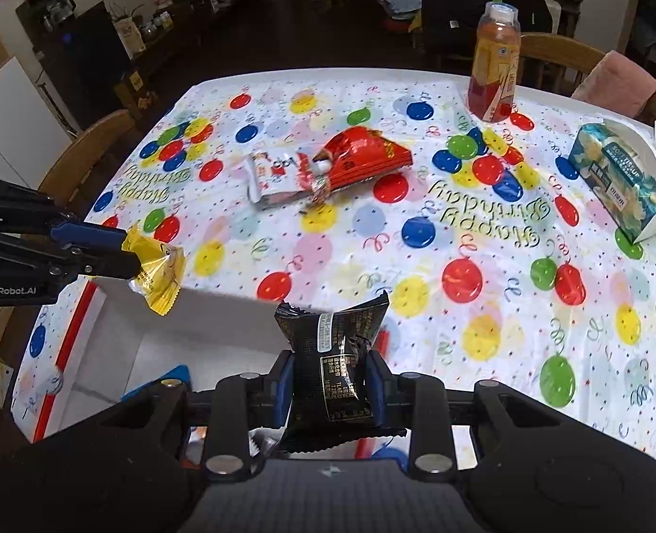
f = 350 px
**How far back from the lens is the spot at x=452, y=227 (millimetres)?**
387mm

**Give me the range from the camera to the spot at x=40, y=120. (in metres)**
1.404m

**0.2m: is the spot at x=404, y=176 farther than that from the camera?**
yes

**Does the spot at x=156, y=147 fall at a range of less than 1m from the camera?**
yes

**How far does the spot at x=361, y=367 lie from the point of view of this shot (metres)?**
0.128m

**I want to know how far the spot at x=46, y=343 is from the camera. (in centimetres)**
38.4cm

